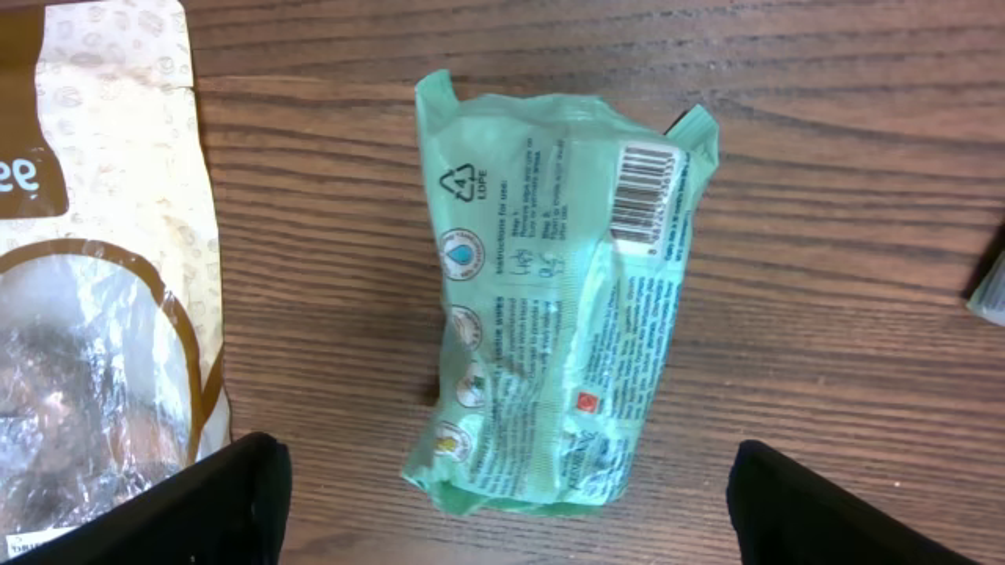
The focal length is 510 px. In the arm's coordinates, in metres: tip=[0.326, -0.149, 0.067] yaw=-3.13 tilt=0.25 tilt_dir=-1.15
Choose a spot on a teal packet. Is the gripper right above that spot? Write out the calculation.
Teal packet: at (562, 189)
Spot straight below the gripper: (523, 335)
Error right in the picture ≈ 0.011 m
Error up in the picture ≈ 0.050 m
Picture right, in the arm's axes = (cos(yaw), sin(yaw)) = (cos(-3.13), sin(-3.13)) = (-1.000, -0.012)
Picture up, in the arm's axes = (-sin(yaw), cos(yaw)) = (0.012, -1.000)
Move = error right × picture right + error up × picture up = 0.011 × (-1.000, -0.012) + 0.050 × (0.012, -1.000) = (-0.010, -0.050) m
Target = tip + move = (0.326, -0.149) + (-0.010, -0.050) = (0.316, -0.199) m
Distance to move = √((-0.010)² + (-0.050)²) = 0.051 m
Lined up (within 0.02 m)? 0.051 ≥ 0.02, so no
